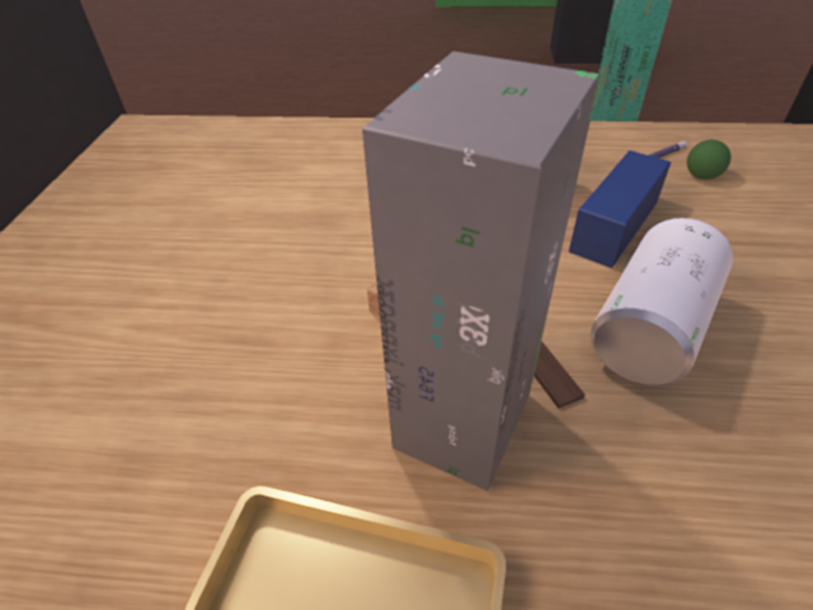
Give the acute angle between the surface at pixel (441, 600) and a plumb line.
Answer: 90°.
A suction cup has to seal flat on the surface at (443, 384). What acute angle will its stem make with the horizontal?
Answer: 0°.
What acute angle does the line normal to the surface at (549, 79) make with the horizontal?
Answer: 90°.
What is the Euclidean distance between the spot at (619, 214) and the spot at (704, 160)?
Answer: 16.7 centimeters.
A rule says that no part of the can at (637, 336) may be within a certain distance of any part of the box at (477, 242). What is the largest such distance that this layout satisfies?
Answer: 5.1 centimeters.
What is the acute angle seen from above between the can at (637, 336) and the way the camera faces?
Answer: 36°.
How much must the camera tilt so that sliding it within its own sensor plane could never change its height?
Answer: 45°.
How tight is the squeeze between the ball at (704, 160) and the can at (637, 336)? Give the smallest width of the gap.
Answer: 16.1 centimeters.
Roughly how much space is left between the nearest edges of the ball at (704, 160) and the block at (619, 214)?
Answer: 5.8 centimeters.
